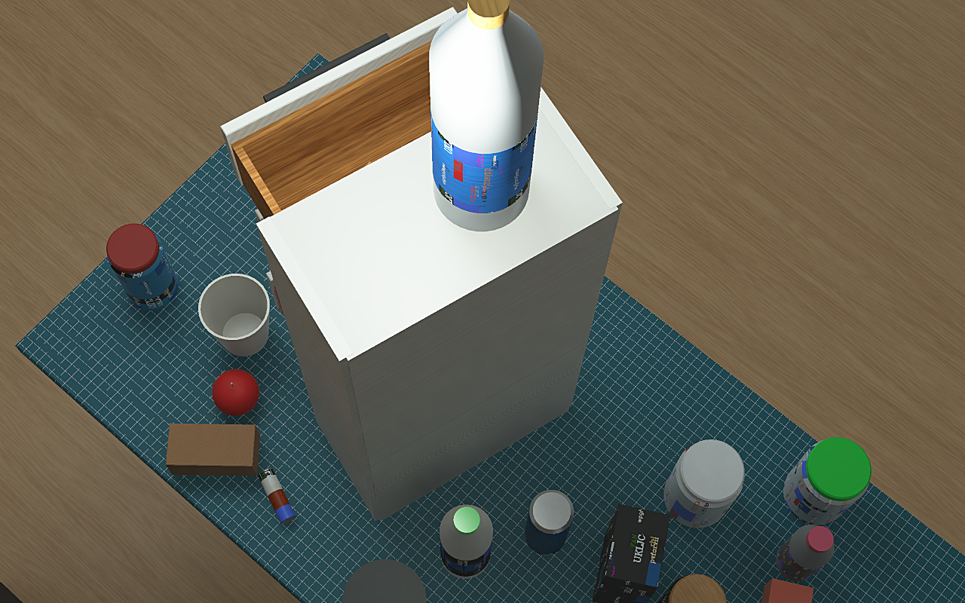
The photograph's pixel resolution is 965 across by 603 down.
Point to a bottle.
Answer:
(484, 114)

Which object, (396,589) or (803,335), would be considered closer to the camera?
(396,589)

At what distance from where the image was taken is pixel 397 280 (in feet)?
4.302

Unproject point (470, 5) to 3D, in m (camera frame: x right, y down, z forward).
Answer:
(-0.008, -0.212, 1.053)

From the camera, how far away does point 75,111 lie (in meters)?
2.805

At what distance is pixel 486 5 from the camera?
105.4 cm

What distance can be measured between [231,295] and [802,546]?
78.6 centimetres

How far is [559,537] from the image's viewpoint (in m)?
1.768

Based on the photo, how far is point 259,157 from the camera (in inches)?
56.40

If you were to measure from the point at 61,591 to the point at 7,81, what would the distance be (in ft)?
3.262

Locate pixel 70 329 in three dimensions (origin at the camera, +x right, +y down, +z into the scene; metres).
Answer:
(-0.547, 0.038, 1.955)

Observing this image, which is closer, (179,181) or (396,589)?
(396,589)

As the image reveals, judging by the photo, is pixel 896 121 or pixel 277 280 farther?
pixel 896 121

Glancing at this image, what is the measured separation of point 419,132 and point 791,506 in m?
0.725

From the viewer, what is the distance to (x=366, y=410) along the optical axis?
143.6 centimetres

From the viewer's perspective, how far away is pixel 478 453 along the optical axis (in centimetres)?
184.9

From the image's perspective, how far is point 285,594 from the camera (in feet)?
8.145

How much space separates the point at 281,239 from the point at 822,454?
77.9cm
